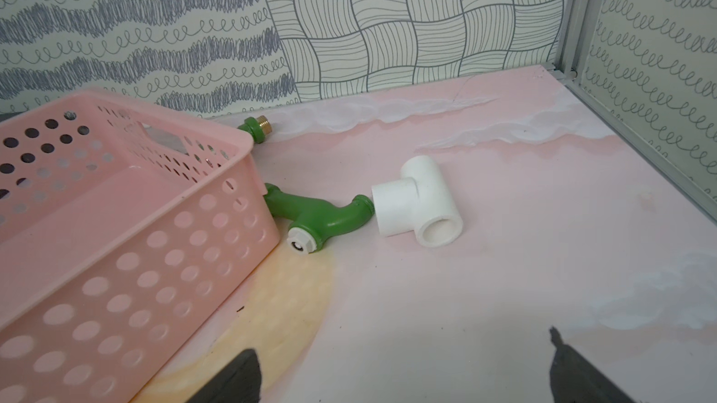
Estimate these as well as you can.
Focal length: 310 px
In this wrist-cam shot, is the green tap near (323, 221) on the left or the right side of the fingers? Return JSON.
Answer:
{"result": "left"}
In this wrist-cam shot, is the pink perforated basket near (82, 329) on the left or the right side of the fingers? Return JSON.
Answer:
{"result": "left"}
Would the pink perforated basket near (82, 329) remain out ahead of the end effector after it moves 4.8 centimetres forward? Return JSON.
Answer:
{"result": false}
What depth would a depth sensor at the camera report for the white fitting near (414, 204) (cm)? Return JSON.
Answer:
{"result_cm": 21.9}
After a 6.8 centimetres push forward along its pointing axis, is the end effector still shy of the green tap near (323, 221)? Return JSON.
Answer:
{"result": true}
How far to the side of the end effector does the white fitting near (414, 204) lie (cm)? Return JSON. Count left as positive.
Answer:
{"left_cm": -0.7}
